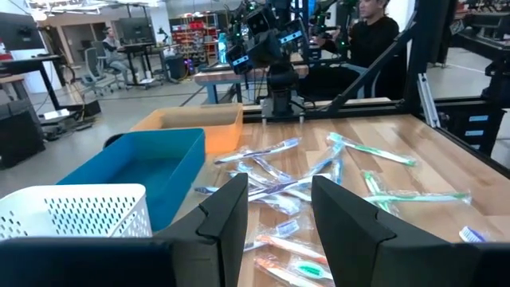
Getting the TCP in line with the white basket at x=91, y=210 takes 24.1 centimetres to the left and 15.1 centimetres down.
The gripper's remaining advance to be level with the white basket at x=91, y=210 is 20.5 centimetres.
